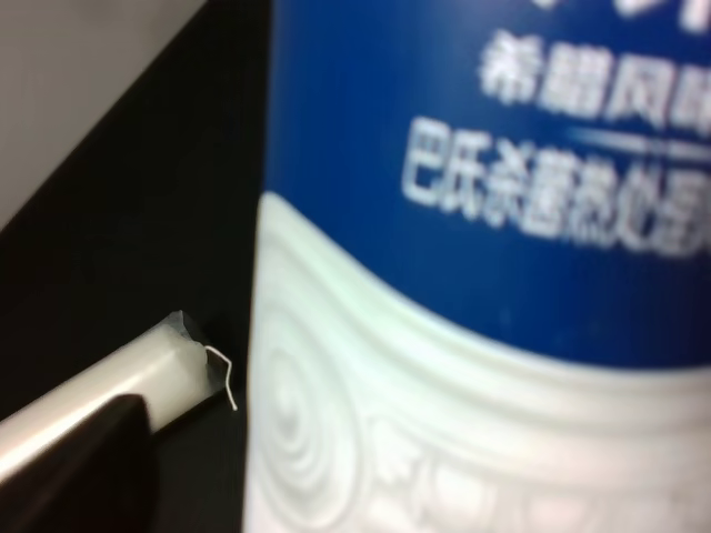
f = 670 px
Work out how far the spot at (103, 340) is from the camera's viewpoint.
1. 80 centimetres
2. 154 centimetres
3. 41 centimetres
3
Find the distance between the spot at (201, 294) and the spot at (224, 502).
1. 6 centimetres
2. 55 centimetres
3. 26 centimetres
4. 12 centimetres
4
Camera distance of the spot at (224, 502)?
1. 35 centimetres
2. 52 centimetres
1
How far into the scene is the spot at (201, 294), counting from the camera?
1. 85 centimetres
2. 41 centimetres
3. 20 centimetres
2
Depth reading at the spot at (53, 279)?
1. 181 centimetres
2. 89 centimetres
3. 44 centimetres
3
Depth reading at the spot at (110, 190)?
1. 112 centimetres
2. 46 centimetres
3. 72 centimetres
2
